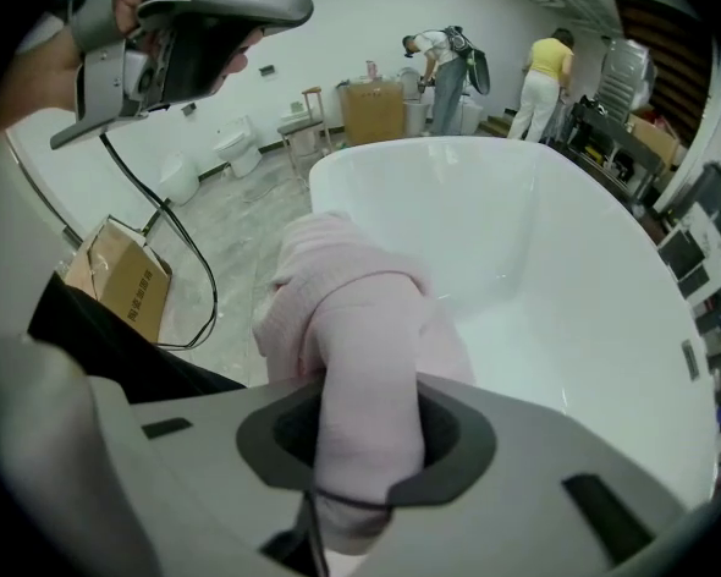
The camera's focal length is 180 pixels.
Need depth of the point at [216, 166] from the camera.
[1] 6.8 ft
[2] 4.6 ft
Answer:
1
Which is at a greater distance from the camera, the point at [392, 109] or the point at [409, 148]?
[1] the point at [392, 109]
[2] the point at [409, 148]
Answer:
1
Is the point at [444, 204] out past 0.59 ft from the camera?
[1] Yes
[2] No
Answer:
1
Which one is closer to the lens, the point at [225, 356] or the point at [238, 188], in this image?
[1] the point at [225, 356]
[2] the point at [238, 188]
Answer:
1
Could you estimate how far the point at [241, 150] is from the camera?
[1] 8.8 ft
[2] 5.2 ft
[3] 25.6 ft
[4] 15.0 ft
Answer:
2
